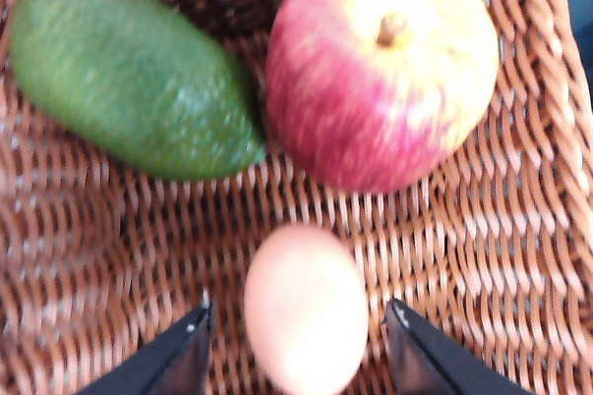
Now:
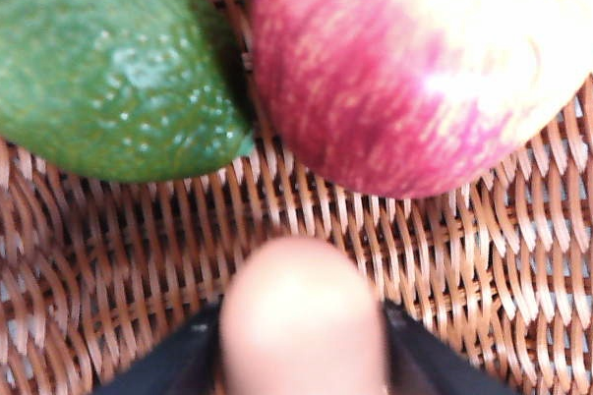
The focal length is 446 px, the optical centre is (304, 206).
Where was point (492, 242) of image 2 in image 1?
[446, 234]
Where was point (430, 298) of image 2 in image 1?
[399, 278]
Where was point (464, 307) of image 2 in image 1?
[426, 285]
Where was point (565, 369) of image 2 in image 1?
[502, 332]
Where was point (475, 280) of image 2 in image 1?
[434, 264]
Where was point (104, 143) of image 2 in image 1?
[166, 151]
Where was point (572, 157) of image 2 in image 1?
[497, 166]
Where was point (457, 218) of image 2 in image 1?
[419, 215]
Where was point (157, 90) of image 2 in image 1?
[204, 115]
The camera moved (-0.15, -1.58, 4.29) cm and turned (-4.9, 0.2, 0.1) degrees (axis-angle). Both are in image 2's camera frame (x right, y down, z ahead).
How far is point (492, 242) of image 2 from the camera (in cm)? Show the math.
Same point in image 1: (446, 234)
Lens distortion: small
Without the rotation = (446, 234) rotated by (4.9, -0.2, -0.1) degrees = (444, 196)
Disparity in x = 444 - 492 = -48 px
Pixels from centre = 444 - 304 = 140 px
Depth = (focal length * move right - pixels from centre * move ahead) / disparity = (446 * (-0.15) - 140 * 4.29) / (-48) = (-66.9 - 600.6) / (-48) = -667.5 / (-48) = 13.9 cm
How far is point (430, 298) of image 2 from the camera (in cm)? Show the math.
Same point in image 1: (399, 278)
Lens distortion: small
Without the rotation = (399, 278) rotated by (4.9, -0.2, -0.1) degrees = (397, 239)
Disparity in y = 239 - 298 = -59 px
Pixels from centre = 239 - 206 = 33 px
Depth = (focal length * move down - pixels from centre * move ahead) / disparity = (446 * (-1.58) - 33 * 4.29) / (-59) = (-704.68 - 141.57) / (-59) = -846.25 / (-59) = 14.3 cm
